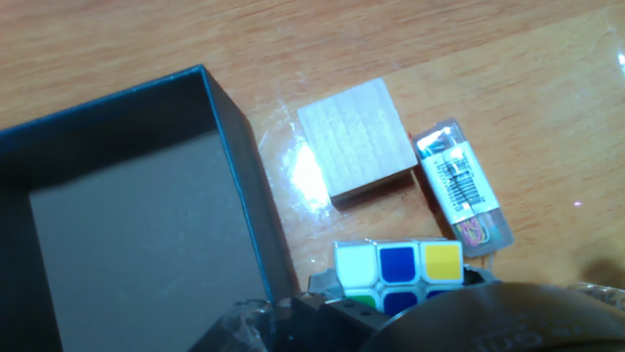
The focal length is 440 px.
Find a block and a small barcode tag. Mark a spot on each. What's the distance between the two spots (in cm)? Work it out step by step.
Block: at (354, 132), depth ≈ 22.6 cm
Small barcode tag: at (463, 191), depth ≈ 21.6 cm
Gap across the image ≈ 6.0 cm
Depth gap = 22.6 - 21.6 = 1.0 cm
Straight-line distance = sqrt(gap across the image^2 + depth gap^2) = sqrt(6.0^2 + 1.0^2) = 6.1 cm
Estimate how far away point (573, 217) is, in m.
0.262
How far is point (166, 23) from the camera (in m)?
0.293
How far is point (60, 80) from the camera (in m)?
0.292
